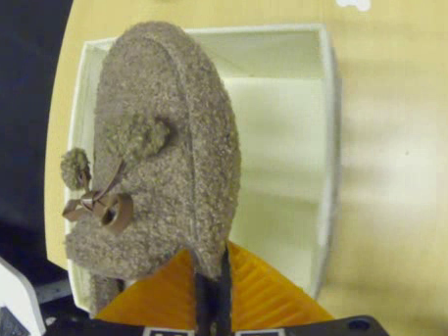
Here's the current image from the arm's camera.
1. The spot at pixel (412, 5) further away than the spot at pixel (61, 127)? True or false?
false
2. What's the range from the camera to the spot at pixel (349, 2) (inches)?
Around 11.5 inches.
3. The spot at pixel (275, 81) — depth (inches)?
I'd estimate 12.8 inches.
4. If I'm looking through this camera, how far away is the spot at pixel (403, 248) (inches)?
Close to 11.4 inches.
